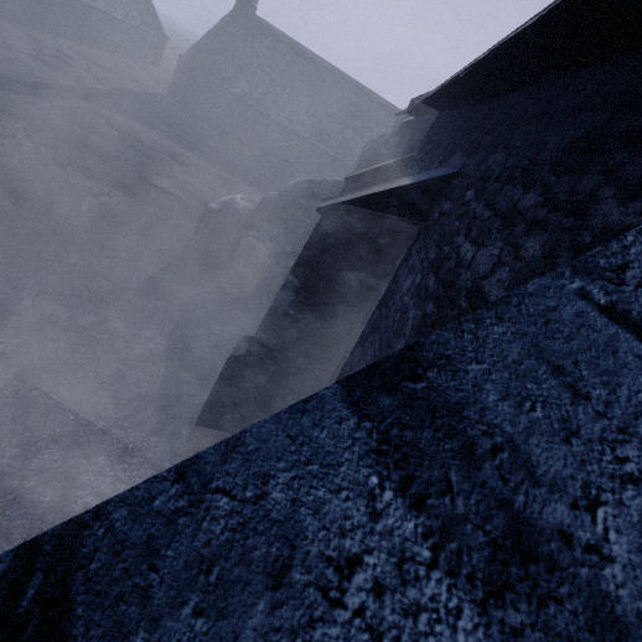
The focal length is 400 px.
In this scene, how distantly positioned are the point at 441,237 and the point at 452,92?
3161 mm

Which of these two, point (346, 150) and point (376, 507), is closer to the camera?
point (376, 507)

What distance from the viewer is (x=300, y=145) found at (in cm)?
3350

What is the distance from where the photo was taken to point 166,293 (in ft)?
34.0

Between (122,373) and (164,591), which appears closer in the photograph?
(164,591)

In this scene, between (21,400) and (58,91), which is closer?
(21,400)

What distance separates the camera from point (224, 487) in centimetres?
61

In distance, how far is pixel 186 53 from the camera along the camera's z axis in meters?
31.6

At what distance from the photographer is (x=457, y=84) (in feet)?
16.2

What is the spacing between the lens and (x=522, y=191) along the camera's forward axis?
8.54 feet

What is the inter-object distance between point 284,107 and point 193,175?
18.1 metres

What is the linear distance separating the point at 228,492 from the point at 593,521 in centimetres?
49

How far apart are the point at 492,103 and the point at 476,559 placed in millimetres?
5188

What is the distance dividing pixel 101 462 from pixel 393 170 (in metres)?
7.60

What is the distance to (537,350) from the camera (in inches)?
25.9

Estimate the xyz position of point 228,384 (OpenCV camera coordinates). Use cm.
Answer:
(-139, 95, 605)

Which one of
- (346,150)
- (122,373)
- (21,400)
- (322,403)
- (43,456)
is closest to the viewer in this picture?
(322,403)

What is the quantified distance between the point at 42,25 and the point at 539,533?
40.5 metres

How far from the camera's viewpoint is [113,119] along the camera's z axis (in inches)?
784

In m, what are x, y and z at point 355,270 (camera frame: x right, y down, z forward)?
(0.44, -0.65, 5.01)

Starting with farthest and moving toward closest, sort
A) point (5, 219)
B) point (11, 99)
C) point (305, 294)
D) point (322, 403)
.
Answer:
point (11, 99) → point (5, 219) → point (305, 294) → point (322, 403)

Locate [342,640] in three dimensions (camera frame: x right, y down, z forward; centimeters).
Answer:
(3, 37, 47)

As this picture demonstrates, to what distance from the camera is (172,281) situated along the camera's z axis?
430 inches
